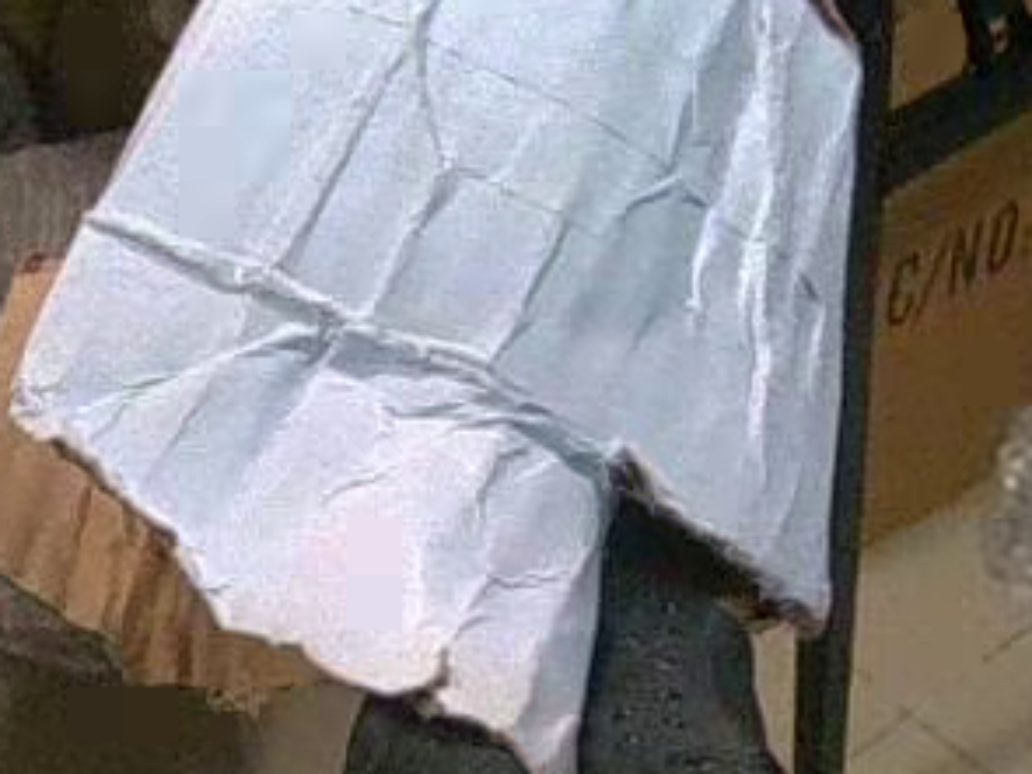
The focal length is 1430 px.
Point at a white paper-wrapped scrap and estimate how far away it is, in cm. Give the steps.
Location: (460, 239)
Endpoints: (176, 53), (828, 475)
Span in pixels = sqrt((828 - 176)^2 + (475 - 53)^2) = 777 px
True span: about 5.3 cm
Depth = focal length * true span / span in pixels = 1430 * 5.3 / 777 = 9.8 cm
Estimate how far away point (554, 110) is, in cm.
9.8
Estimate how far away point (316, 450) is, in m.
0.09
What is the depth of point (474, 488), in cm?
8.6
